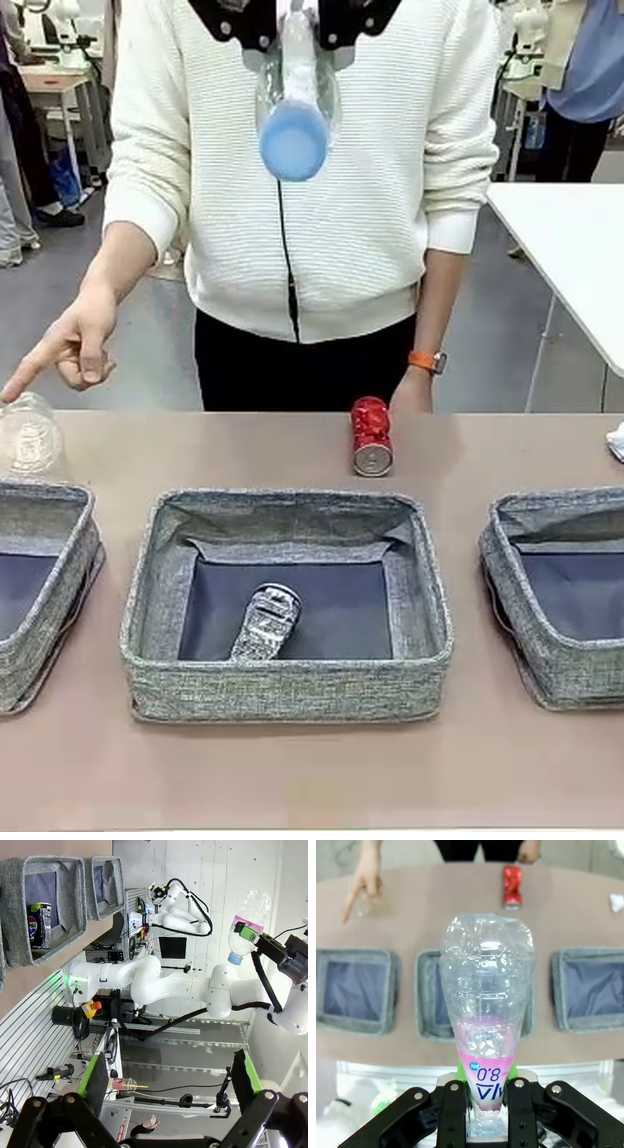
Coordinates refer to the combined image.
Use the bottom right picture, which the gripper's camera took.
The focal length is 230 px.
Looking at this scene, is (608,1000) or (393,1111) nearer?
(393,1111)

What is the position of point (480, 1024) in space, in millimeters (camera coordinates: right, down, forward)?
(5, 13, 101)

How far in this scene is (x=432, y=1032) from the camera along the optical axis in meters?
0.61

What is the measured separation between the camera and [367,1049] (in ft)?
2.08

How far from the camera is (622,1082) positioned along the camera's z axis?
1.49 m

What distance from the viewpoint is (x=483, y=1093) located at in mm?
105

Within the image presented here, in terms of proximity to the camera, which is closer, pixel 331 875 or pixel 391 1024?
pixel 391 1024

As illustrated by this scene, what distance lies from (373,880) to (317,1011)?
16.98 inches

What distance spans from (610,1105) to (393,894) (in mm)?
911

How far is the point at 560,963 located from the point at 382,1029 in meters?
0.47

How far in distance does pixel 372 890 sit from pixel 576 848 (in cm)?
178.1

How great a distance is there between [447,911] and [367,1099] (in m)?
0.65

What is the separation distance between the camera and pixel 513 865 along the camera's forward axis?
613 millimetres

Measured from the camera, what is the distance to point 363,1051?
0.63 m

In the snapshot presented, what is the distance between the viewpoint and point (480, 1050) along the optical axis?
0.10 meters

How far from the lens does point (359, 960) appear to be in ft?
2.06

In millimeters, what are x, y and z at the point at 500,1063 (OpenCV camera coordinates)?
(14, 31, 101)

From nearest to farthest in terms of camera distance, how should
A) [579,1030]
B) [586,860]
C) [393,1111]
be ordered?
[393,1111]
[579,1030]
[586,860]

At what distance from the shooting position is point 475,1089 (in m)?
0.10

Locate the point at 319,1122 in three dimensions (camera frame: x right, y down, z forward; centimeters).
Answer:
(-37.3, 30.9, 43.0)

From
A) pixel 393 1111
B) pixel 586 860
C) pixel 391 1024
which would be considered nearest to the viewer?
pixel 393 1111

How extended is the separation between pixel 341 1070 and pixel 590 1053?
875mm

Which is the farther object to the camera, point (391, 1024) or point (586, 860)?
point (586, 860)
